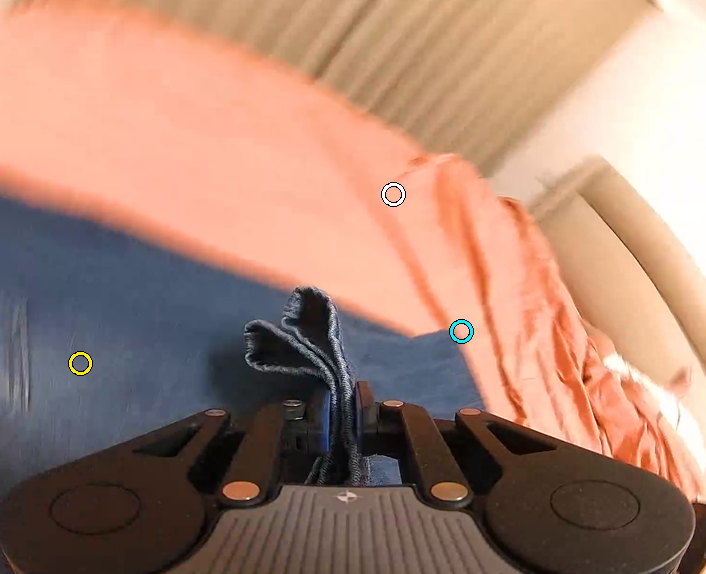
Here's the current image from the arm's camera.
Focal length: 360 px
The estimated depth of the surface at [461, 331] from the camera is 0.453 m.
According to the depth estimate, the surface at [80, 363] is 0.146 m from the camera.
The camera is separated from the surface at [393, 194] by 0.620 m.
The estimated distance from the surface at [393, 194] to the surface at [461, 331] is 0.289 m.
